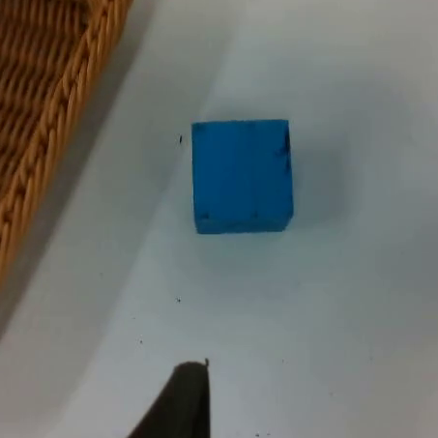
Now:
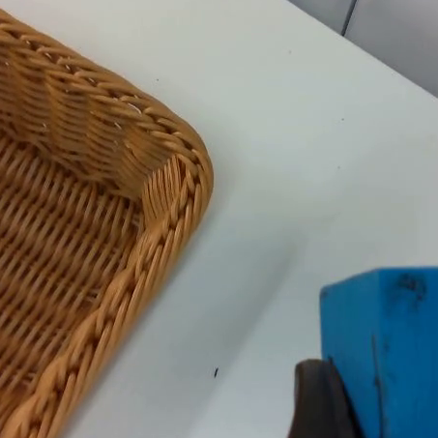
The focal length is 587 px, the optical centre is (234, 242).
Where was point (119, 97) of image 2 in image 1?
out of view
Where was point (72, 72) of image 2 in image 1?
out of view
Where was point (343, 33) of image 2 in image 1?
out of view
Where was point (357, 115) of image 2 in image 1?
out of view
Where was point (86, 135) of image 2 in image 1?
out of view
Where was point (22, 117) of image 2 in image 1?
out of view
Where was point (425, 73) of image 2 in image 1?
out of view
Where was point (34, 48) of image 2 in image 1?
out of view
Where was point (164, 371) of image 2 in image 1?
[134, 147]
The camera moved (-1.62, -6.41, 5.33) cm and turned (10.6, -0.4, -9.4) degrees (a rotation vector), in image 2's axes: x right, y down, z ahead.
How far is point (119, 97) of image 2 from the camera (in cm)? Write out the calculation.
Same point in image 1: out of view, so can't triangulate
Depth by eye ≈ 26.8 cm
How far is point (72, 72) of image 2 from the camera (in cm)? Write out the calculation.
Same point in image 1: out of view, so can't triangulate
Depth by eye ≈ 27.4 cm
